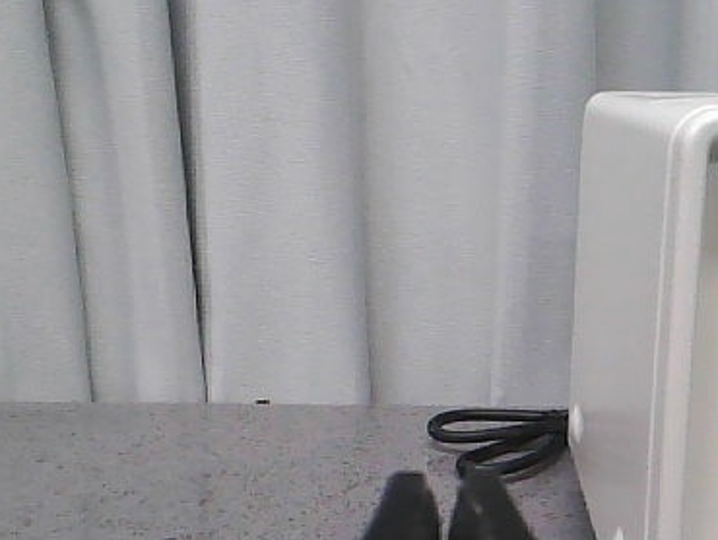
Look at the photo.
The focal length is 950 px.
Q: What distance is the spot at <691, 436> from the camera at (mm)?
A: That's 265 millimetres.
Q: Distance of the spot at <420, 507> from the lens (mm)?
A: It's 98 millimetres away.
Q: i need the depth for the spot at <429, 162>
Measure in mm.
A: It's about 614 millimetres away.
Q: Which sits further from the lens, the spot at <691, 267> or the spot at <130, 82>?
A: The spot at <130, 82> is farther.
